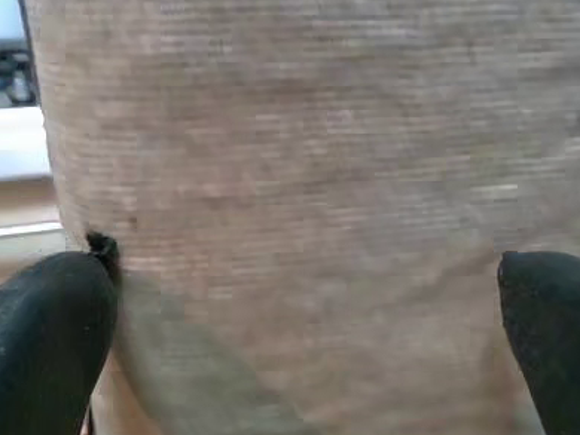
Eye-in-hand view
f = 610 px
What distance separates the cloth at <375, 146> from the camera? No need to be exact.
The depth is 91 millimetres.

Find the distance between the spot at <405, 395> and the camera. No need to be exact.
Somewhere near 114 millimetres.

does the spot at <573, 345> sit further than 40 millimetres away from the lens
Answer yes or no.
Yes.

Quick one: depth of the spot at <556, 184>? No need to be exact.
It's about 102 millimetres away.

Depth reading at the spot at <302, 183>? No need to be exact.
The depth is 92 millimetres.

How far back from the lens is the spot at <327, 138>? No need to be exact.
Approximately 89 millimetres.

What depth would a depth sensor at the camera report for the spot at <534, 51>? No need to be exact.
90 millimetres from the camera.

